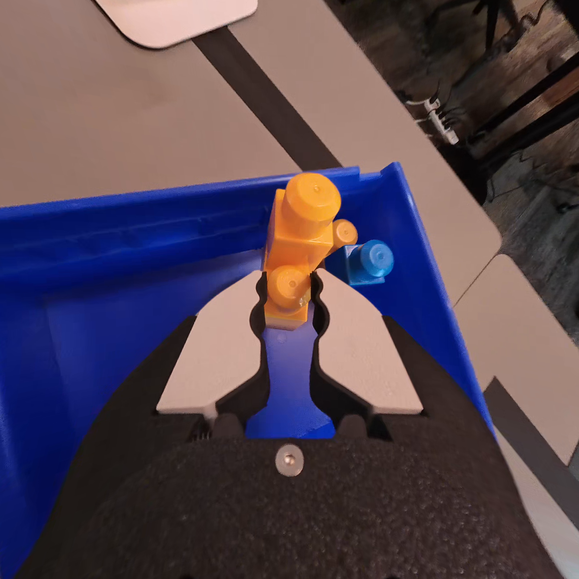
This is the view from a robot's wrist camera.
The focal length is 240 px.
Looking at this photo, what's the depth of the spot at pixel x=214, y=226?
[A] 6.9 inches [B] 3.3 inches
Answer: A
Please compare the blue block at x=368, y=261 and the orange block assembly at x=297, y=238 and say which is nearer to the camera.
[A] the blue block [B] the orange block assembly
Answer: B
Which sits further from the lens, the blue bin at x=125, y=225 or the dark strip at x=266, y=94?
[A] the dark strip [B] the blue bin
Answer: A
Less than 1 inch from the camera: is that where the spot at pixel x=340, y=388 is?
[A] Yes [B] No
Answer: B
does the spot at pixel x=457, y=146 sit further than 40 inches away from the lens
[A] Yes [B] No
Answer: A
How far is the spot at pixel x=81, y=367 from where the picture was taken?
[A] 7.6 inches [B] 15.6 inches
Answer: A
